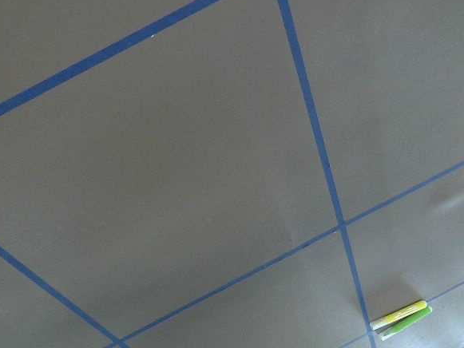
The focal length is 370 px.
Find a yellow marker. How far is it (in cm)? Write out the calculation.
Position in the image: (410, 310)
Opposite edges: (372, 326), (426, 303)
Span in the image = √((426 − 372)² + (326 − 303)²) = 59 px
Real span ≈ 12.7 cm
Depth = focal length × real span ÷ span in the image = 370 × 12.7 ÷ 59 = 79.6 cm
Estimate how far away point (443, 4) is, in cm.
40.8
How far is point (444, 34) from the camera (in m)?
0.43
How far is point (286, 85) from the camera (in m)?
0.41
